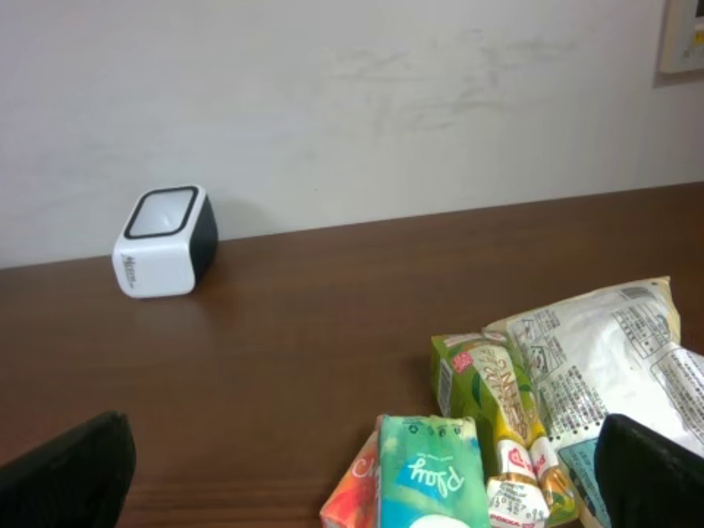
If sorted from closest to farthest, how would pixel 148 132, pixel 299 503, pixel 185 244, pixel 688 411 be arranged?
1. pixel 688 411
2. pixel 299 503
3. pixel 185 244
4. pixel 148 132

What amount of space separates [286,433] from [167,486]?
8.1cm

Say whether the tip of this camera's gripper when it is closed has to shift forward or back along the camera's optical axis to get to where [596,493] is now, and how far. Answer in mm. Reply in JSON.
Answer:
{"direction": "forward", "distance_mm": 128}

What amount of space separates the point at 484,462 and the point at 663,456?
6.78 inches

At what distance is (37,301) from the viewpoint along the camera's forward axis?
0.571 m

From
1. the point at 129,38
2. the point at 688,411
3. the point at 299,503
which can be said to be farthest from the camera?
the point at 129,38

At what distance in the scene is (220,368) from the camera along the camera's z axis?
406 millimetres

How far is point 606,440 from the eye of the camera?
9.1 centimetres

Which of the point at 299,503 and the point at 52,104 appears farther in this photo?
the point at 52,104

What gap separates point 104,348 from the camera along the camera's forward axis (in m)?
0.462

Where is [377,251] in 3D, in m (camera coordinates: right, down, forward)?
(0.030, -0.015, 0.558)

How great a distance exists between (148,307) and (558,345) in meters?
0.414

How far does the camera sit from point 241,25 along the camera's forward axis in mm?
537

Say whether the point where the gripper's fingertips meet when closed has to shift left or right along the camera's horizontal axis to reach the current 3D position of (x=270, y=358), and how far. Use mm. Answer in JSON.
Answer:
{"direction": "left", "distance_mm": 71}

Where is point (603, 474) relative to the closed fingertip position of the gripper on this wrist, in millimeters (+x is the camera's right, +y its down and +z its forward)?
(47, 7, -3)

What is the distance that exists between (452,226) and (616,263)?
0.626 ft

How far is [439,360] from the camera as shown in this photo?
31.2 cm

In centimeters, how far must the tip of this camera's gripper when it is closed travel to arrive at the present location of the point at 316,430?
25.0

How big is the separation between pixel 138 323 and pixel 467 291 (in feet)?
1.093

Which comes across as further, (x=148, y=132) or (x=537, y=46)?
(x=148, y=132)

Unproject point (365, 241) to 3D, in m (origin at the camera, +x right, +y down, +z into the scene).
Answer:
(0.018, -0.028, 0.586)

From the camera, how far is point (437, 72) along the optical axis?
55.0 cm

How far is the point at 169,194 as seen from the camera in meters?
0.581

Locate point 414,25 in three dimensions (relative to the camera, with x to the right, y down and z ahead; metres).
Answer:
(0.070, -0.267, 0.528)

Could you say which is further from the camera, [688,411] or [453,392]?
[453,392]

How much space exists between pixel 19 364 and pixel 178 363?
168mm

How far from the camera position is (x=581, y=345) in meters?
0.286
